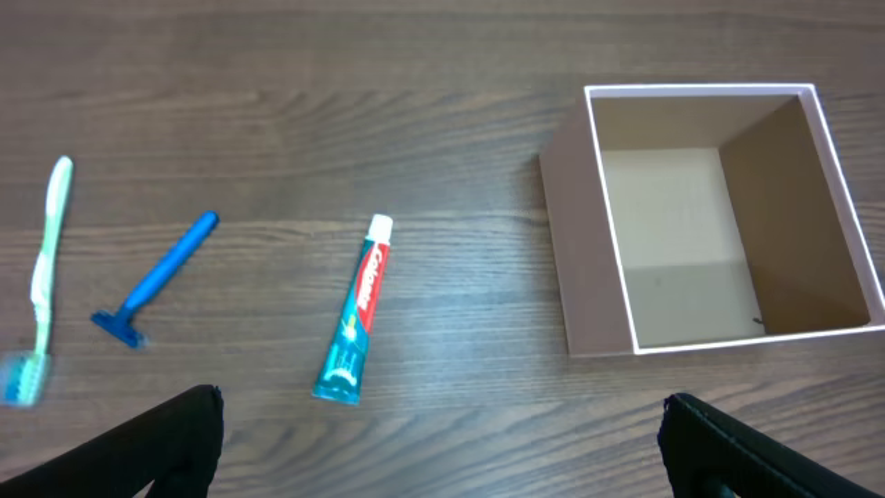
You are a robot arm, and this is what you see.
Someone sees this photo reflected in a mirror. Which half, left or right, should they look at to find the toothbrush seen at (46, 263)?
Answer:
Right
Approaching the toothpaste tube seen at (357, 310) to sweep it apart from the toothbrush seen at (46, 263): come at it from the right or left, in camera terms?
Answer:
Left
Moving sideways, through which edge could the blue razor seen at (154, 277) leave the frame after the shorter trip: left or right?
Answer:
Left
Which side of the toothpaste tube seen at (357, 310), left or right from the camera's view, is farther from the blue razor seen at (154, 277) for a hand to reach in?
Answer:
Right
